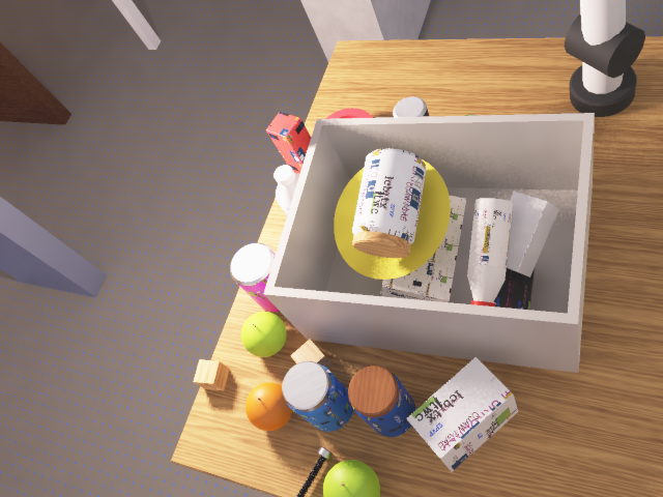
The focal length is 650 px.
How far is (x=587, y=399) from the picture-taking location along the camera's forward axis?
84.5 centimetres

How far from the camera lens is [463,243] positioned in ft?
3.311

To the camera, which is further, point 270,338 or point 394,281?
point 270,338

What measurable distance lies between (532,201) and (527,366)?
0.743ft

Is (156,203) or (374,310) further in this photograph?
(156,203)

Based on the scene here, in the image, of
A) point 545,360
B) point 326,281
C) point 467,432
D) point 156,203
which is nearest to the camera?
point 467,432

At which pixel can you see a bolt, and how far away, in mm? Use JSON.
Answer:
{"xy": [315, 470], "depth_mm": 899}

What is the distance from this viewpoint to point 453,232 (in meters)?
0.949

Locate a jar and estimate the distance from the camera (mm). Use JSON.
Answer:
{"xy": [388, 203], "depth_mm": 846}

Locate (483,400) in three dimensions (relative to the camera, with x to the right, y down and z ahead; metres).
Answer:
(0.188, 0.188, 0.805)

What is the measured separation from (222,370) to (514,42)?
2.537 ft

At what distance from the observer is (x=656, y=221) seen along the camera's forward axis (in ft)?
3.055

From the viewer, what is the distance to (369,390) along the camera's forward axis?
829 mm

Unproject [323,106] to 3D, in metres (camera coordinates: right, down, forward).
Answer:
(-0.015, -0.276, 1.254)

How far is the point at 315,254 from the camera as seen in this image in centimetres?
100.1

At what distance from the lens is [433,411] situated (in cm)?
81.8

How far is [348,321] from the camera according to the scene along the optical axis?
89.7 cm

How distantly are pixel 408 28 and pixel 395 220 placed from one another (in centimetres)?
155.8

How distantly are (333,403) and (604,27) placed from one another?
64.2 centimetres
